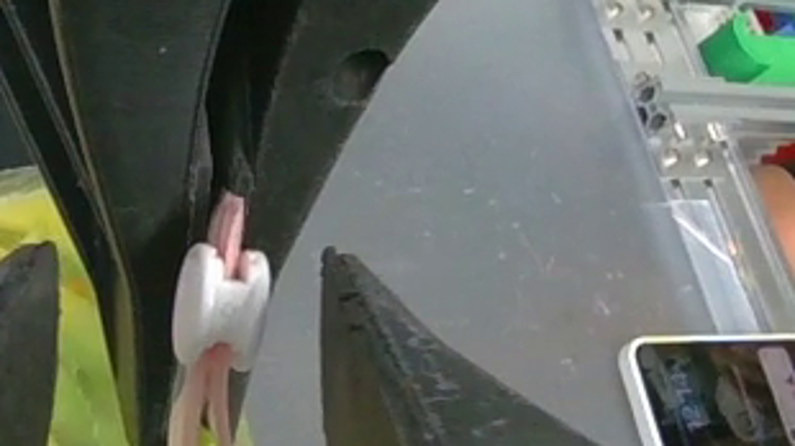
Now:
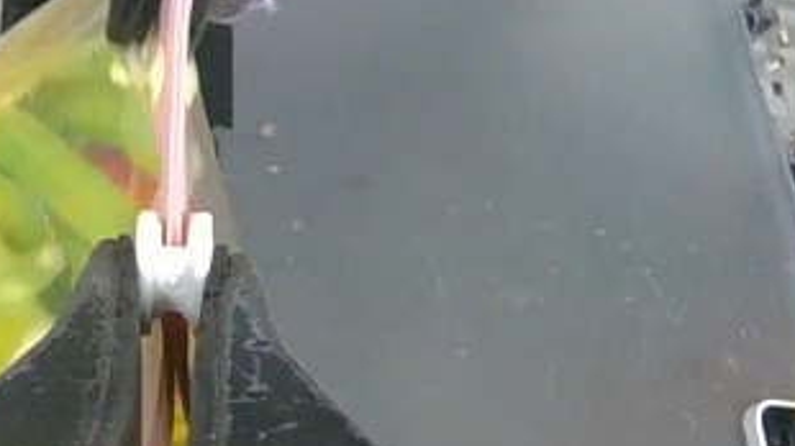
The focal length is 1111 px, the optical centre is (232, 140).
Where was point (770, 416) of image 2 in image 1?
[643, 353]
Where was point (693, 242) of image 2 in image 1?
[555, 192]
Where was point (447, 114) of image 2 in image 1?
hidden
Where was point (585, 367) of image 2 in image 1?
[467, 327]
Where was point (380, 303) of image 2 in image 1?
hidden
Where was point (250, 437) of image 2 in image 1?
on the gripper
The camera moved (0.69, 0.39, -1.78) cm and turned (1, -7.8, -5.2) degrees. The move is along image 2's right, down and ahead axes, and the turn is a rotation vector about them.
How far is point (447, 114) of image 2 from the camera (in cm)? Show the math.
Same point in image 1: hidden, so can't triangulate
Depth by eye: about 64.8 cm
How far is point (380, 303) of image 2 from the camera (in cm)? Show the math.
Same point in image 1: hidden, so can't triangulate
Depth by eye: about 57.5 cm
